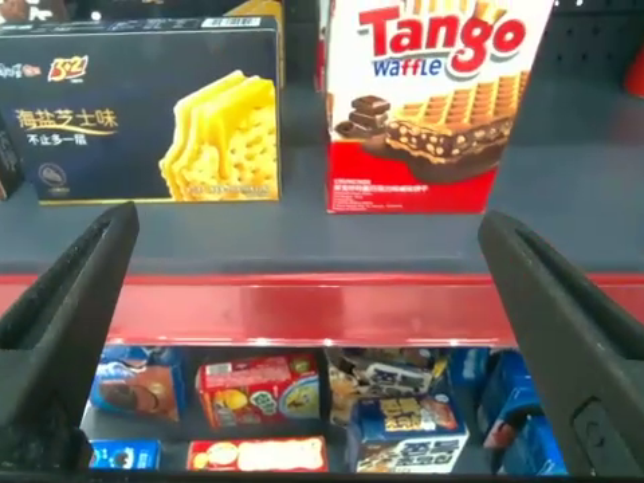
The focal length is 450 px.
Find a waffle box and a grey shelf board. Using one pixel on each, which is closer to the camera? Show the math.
Waffle box: at (427, 73), depth ≈ 22.0 cm
Grey shelf board: at (600, 176), depth ≈ 30.6 cm
Comparison: 22.0 < 30.6
Answer: waffle box
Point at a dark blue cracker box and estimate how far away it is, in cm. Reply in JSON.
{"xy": [405, 428], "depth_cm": 42.2}
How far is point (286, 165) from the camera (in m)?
0.32
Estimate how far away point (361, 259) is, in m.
0.24
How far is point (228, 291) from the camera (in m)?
0.24
